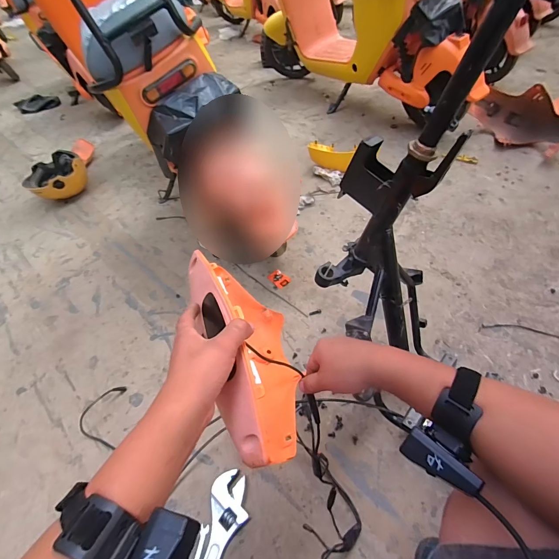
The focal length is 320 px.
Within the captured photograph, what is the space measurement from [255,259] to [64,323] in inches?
25.60

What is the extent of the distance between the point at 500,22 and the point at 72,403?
43.58 inches

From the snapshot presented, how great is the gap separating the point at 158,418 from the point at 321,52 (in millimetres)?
2237

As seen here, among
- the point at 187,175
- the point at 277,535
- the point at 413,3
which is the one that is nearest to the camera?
the point at 277,535

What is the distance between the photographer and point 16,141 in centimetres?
202.9

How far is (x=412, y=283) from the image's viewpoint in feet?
2.40

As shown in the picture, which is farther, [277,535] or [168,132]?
[168,132]

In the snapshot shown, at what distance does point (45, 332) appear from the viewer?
3.286 ft

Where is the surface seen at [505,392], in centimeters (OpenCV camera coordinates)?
(20.9, 10.4, 29.4)

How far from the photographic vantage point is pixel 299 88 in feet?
7.46

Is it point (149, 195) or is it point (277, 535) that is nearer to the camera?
point (277, 535)

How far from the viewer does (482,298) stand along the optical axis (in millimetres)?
980

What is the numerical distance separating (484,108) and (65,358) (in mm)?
2050

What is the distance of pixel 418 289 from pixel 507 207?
1.989 ft

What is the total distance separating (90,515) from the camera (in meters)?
0.23

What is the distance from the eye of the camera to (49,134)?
6.830 feet

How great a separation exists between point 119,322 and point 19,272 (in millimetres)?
540

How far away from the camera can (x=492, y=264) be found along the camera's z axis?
1.07m

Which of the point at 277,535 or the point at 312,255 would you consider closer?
the point at 277,535

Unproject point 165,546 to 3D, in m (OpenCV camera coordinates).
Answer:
(-0.078, 0.183, 0.219)

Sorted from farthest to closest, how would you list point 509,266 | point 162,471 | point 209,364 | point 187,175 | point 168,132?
point 509,266
point 187,175
point 168,132
point 209,364
point 162,471

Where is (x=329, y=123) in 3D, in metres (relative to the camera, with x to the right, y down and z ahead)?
(0.283, -0.873, 1.789)

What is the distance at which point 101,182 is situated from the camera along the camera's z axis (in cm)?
157.1
